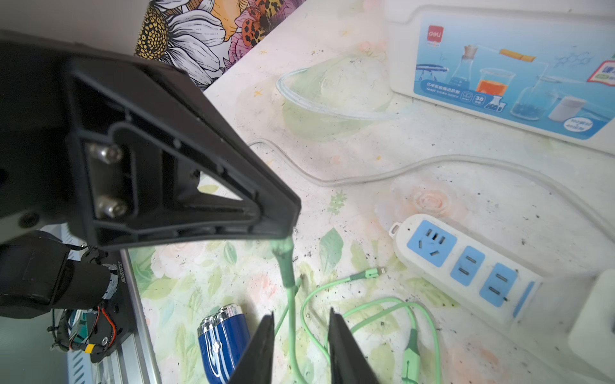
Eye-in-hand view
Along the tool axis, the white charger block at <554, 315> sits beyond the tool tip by 5 centimeters.
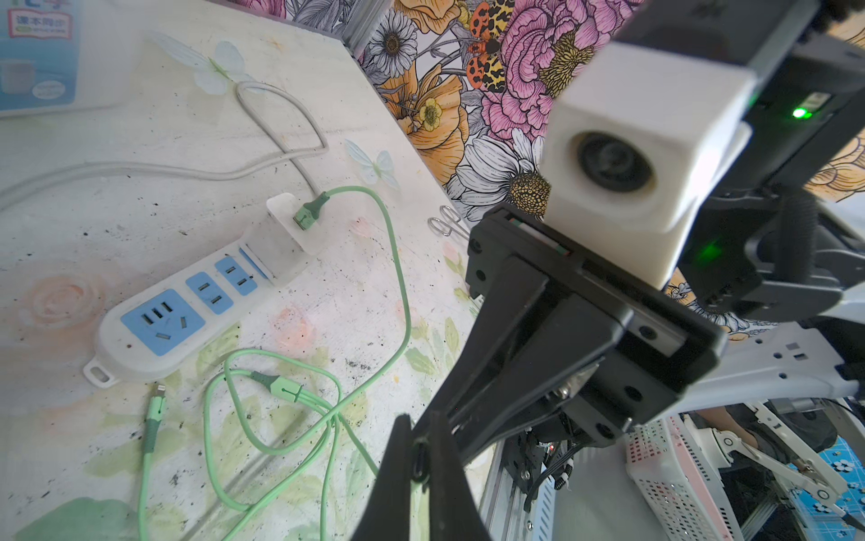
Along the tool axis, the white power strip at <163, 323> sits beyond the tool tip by 11 centimeters.
